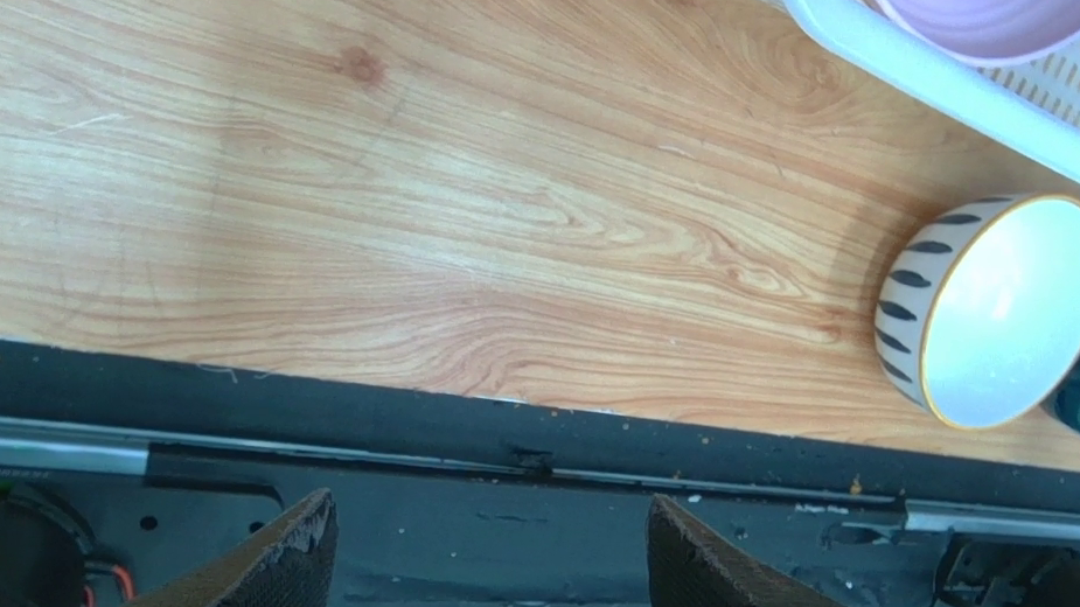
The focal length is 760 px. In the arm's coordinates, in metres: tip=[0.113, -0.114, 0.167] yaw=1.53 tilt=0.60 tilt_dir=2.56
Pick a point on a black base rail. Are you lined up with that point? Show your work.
Black base rail: at (474, 452)
Going straight down, the gripper lands at: (350, 316)
Offset right in the picture ≈ 0.056 m
Offset up in the picture ≈ -0.072 m
Picture right, in the arm's axes = (cos(yaw), sin(yaw)) = (cos(1.53), sin(1.53)) = (0.041, 0.999)
Picture up, in the arm's axes = (-sin(yaw), cos(yaw)) = (-0.999, 0.041)
Move = offset right × picture right + offset up × picture up = 0.056 × (0.041, 0.999) + (-0.072) × (-0.999, 0.041) = (0.074, 0.053) m
Target = tip + move = (0.113, -0.114) + (0.074, 0.053) = (0.187, -0.061) m
Distance to move = √(0.074² + 0.053²) = 0.091 m
Lined up (within 0.02 m)? 0.091 ≥ 0.02, so no
